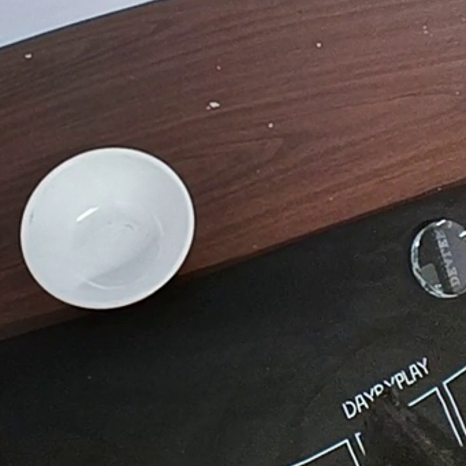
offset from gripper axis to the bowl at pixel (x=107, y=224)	left: 5 cm / down: 8 cm
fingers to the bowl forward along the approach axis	24 cm
